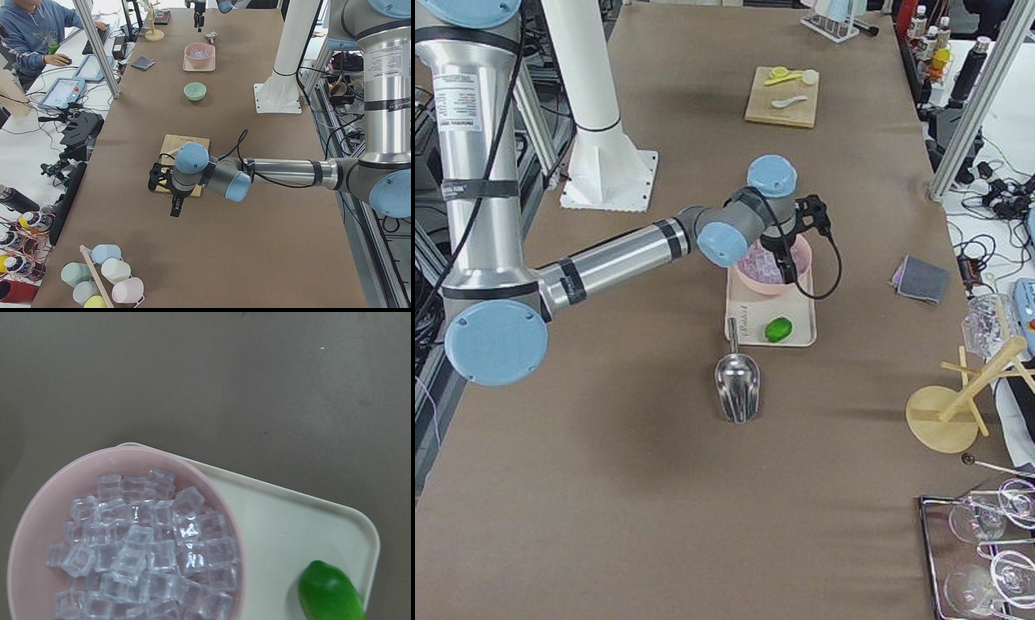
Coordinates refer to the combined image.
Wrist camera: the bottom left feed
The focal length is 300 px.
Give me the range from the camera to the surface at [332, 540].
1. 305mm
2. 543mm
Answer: 1. 305mm
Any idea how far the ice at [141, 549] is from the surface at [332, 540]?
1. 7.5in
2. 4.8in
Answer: 1. 7.5in
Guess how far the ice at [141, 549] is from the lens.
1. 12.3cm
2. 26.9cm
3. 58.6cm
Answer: 2. 26.9cm
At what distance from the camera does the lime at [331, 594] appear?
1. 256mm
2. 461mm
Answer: 1. 256mm
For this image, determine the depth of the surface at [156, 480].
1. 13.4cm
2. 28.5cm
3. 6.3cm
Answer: 2. 28.5cm
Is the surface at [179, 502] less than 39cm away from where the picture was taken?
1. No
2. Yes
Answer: 2. Yes
